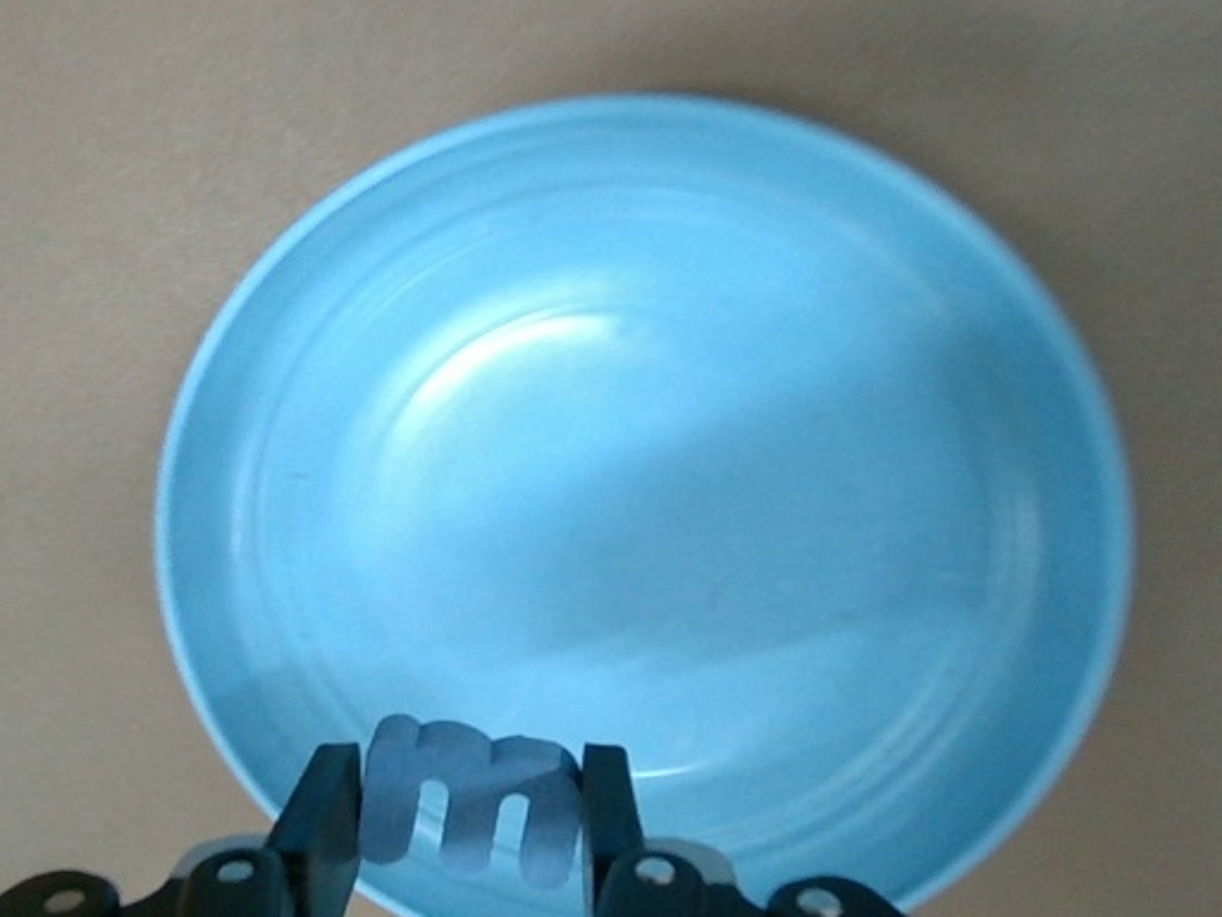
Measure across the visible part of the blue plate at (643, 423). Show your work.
Real size ≈ 19.0 cm
Edges: (181, 399), (1130, 571)
Apparent size = √((1130 − 181)² + (571 − 399)²) = 964 px
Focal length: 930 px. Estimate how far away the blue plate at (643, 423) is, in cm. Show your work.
Distance = focal length × real size ÷ apparent size = 930 × 19.0 ÷ 964 = 18.3 cm
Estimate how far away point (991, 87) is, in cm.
17.8
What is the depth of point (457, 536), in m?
0.216
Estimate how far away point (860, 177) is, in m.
0.161
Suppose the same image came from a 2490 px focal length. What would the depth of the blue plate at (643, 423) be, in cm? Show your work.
Distance = focal length × real size ÷ apparent size = 2490 × 19.0 ÷ 964 = 49.1 cm
